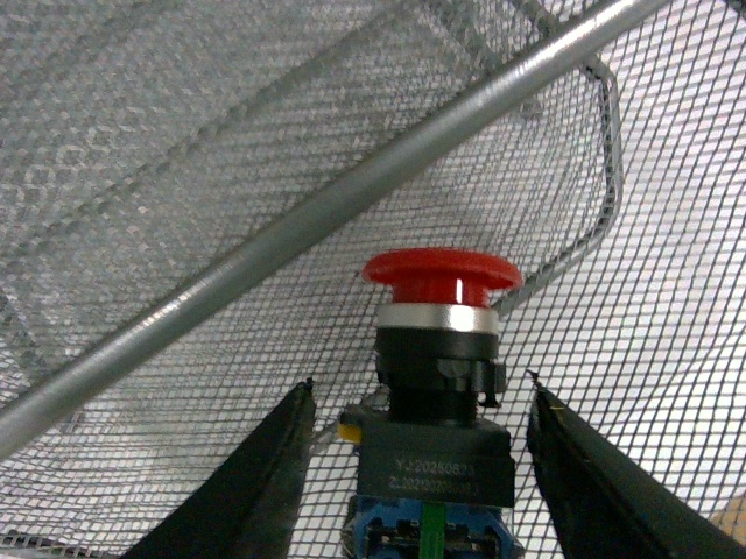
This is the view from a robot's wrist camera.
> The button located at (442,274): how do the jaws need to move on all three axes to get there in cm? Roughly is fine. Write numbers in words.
Zero centimetres to the right / three centimetres up / zero centimetres forward.
